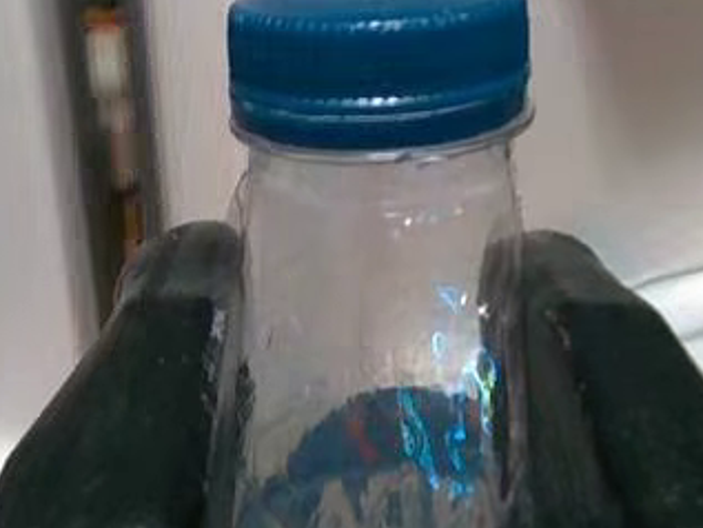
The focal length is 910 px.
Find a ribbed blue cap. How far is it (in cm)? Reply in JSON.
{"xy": [378, 56], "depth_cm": 7.4}
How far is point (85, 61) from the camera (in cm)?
35.2
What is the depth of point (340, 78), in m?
0.07
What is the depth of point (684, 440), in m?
0.06
